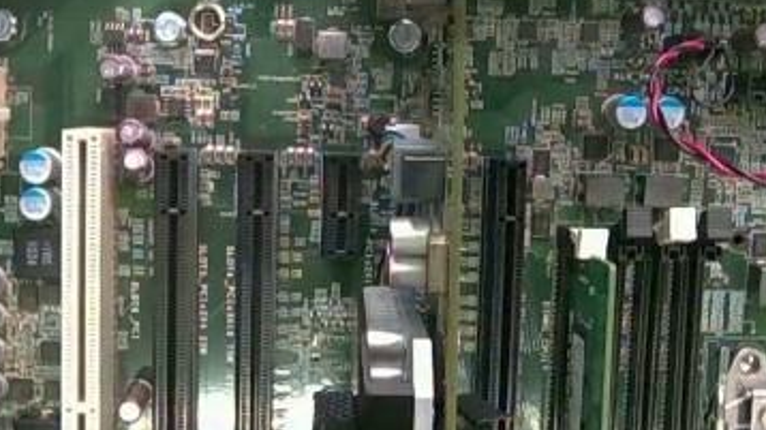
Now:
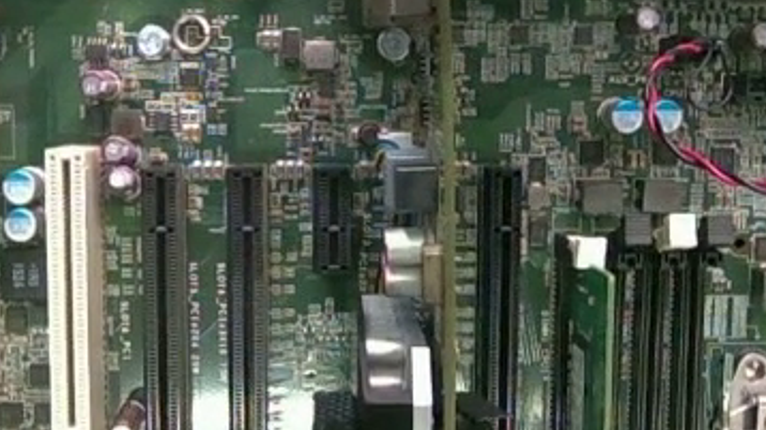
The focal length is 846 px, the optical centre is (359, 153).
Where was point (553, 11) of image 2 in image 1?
[560, 8]
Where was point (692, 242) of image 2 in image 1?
[691, 236]
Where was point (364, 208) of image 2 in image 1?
[372, 196]
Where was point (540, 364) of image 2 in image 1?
[540, 354]
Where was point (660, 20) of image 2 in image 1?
[664, 19]
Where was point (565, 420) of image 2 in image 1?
[564, 408]
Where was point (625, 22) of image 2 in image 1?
[631, 20]
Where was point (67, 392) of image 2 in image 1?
[77, 368]
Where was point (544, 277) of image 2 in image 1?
[546, 268]
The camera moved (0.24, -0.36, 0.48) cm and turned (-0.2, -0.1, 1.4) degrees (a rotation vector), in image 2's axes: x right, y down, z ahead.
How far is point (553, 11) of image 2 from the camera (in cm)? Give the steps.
Same point in image 1: (560, 8)
Lens distortion: small
With the camera's turn undone = (560, 8) rotated by (0.2, 0.1, -1.4) degrees = (558, 0)
Shift in y = 0 - 11 = -11 px
Pixels from centre = 0 - 153 = -153 px
Depth = (focal length × move down - pixels from centre × move ahead) / shift = (846 × (-0.36) - (-153) × 0.48) / (-11) = (-304.56 - (-73.44)) / (-11) = -231.12 / (-11) = 21.0 cm
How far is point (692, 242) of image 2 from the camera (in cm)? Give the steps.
Same point in image 1: (691, 236)
Lens distortion: small
With the camera's turn undone = (691, 236) rotated by (0.2, 0.1, -1.4) degrees = (694, 225)
Shift in y = 225 - 242 = -17 px
Pixels from centre = 225 - 153 = 72 px
Depth = (focal length × move down - pixels from centre × move ahead) / shift = (846 × (-0.36) - 72 × 0.48) / (-17) = (-304.56 - 34.56) / (-17) = -339.12 / (-17) = 19.9 cm
